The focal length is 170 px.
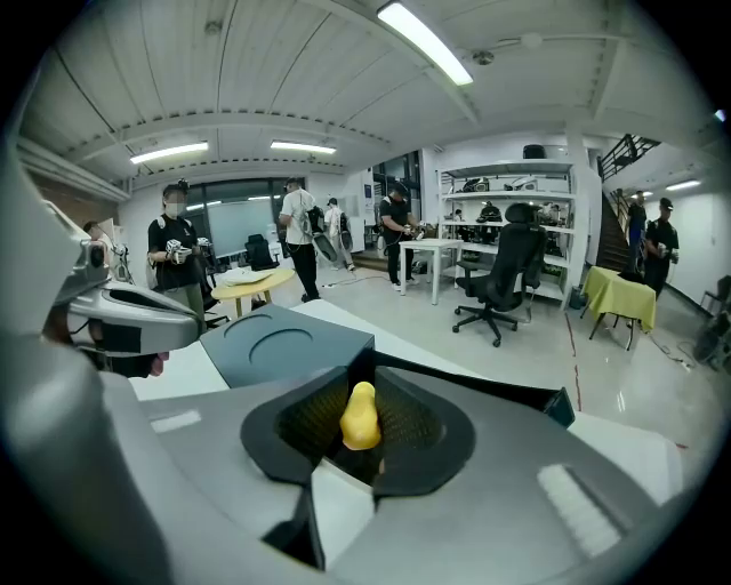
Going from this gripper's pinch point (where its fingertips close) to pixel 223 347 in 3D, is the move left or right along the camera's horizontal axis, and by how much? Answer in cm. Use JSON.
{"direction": "left", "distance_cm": 18.4}

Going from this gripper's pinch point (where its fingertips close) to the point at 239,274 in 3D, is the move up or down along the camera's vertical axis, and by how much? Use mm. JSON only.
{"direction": "up", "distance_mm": 135}

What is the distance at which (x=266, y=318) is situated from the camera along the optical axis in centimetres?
27.0

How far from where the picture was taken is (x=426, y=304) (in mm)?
2175

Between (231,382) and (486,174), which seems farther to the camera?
(486,174)

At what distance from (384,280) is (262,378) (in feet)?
10.222

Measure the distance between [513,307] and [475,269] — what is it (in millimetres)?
472

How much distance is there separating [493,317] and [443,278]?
1616 mm

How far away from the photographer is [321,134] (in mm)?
2378

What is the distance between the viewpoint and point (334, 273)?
394.9cm

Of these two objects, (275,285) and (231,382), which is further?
(275,285)

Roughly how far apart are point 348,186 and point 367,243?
1947mm

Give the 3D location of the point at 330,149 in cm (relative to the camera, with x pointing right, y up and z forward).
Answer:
(-61.9, 258.9, 271.4)

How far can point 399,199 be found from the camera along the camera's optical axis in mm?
2255

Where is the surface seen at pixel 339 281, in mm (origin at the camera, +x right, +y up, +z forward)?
(-470, 106, 3370)

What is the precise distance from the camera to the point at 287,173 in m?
3.877

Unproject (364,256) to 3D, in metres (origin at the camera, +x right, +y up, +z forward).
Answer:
(0.031, 0.808, 4.525)

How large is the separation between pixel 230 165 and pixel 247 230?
1673mm

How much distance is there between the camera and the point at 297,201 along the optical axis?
199.8 cm

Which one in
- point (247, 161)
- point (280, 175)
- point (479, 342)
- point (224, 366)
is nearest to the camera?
point (224, 366)

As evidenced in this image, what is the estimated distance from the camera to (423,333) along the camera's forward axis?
1.621 metres

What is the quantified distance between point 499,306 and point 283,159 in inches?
202.31

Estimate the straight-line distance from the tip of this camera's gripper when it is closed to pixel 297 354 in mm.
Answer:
105

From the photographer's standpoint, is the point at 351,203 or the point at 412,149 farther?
the point at 351,203

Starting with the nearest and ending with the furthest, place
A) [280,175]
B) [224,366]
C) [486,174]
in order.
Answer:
[224,366], [486,174], [280,175]

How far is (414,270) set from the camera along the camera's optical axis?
3521mm

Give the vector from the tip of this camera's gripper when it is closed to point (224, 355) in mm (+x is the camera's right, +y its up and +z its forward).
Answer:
(-169, -34, 69)
